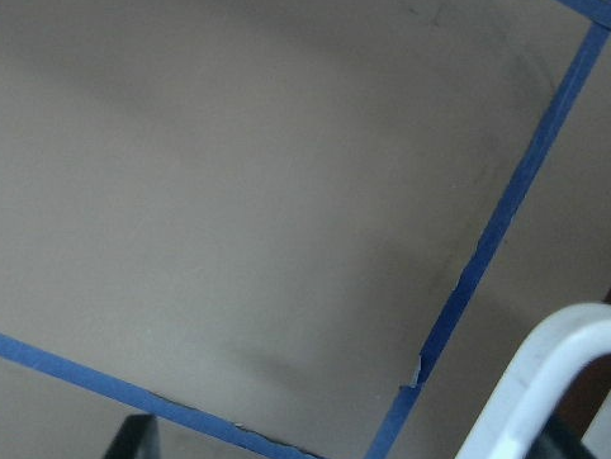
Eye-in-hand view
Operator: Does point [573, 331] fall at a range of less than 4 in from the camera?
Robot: no
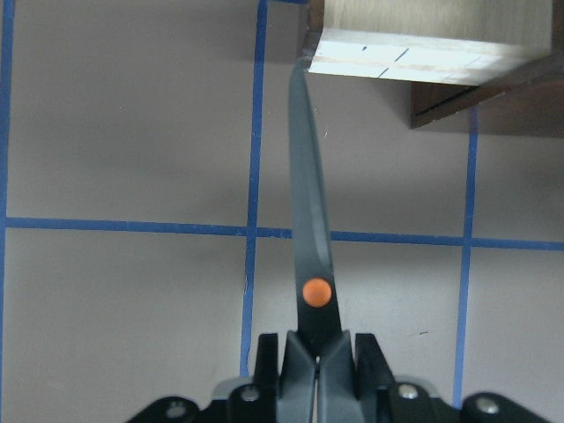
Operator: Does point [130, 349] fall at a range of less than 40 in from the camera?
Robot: yes
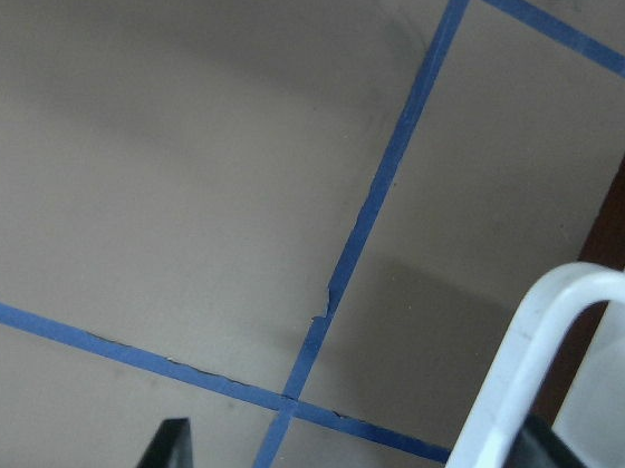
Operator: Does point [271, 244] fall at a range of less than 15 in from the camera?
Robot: yes
